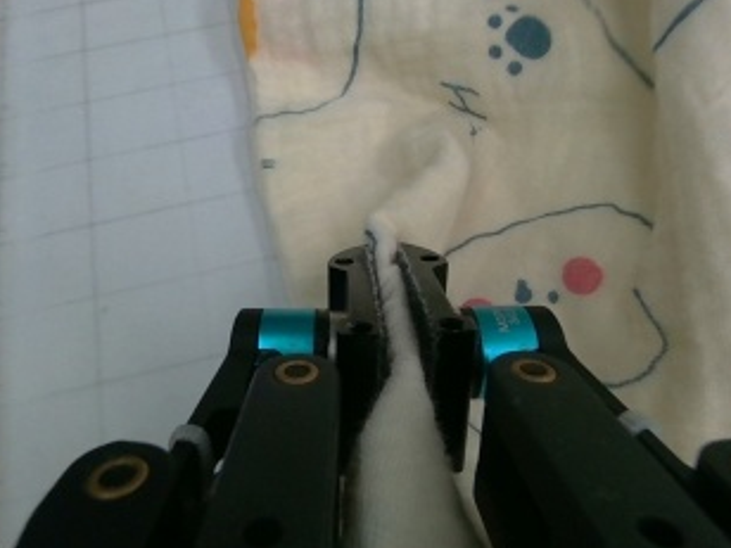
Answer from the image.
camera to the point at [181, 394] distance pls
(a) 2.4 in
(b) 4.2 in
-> b
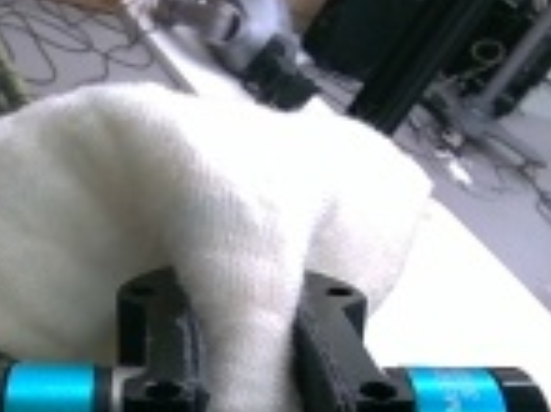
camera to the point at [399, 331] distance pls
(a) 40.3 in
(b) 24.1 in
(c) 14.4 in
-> b
